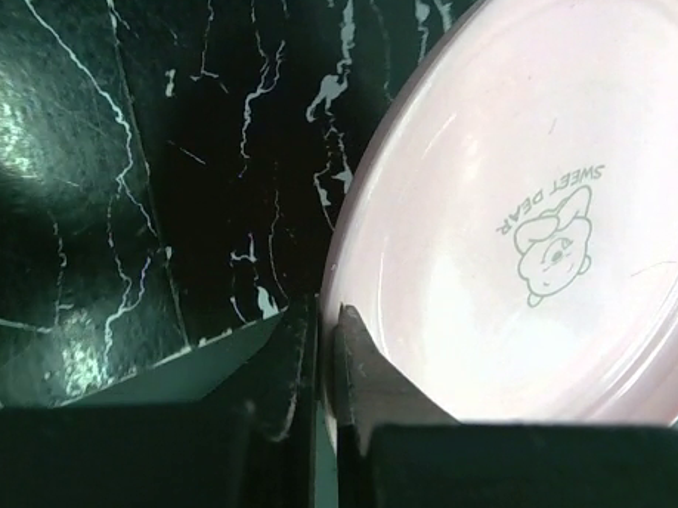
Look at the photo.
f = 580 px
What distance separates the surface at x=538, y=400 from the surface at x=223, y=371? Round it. 12 cm
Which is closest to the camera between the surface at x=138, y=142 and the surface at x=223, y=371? the surface at x=138, y=142
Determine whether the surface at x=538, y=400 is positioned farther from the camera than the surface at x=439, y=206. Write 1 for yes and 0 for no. 1
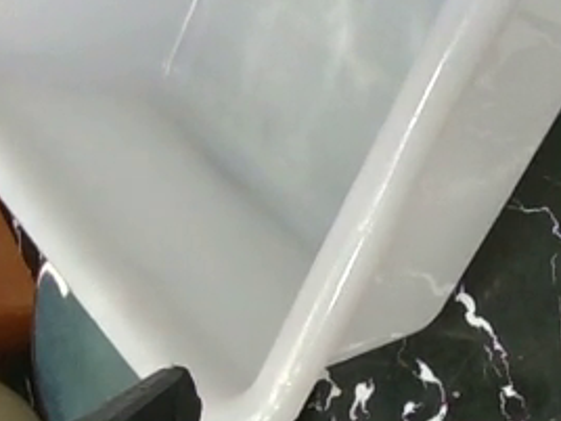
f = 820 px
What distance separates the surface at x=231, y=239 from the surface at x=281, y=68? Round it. 10 cm
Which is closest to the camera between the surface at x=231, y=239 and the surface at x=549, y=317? the surface at x=549, y=317
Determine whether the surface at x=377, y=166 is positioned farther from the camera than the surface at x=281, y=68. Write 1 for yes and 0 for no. 0
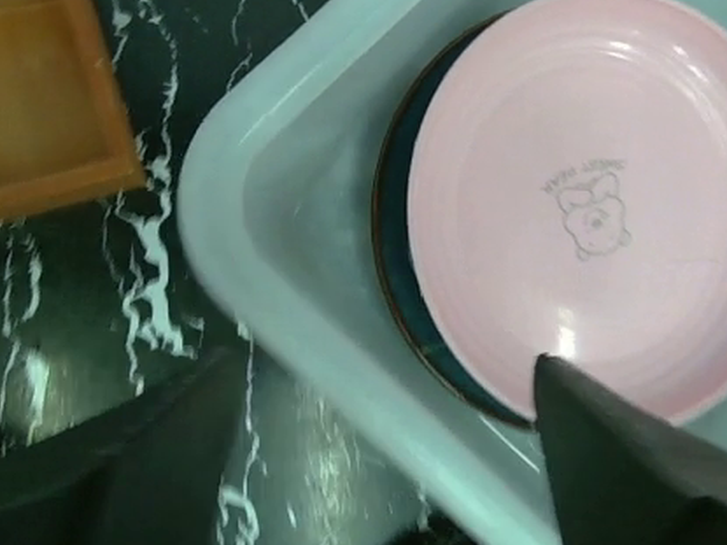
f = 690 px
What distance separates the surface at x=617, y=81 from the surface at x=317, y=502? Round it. 25 cm
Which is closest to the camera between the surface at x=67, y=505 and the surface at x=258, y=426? the surface at x=67, y=505
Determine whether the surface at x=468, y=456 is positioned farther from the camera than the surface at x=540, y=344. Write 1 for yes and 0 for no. 0
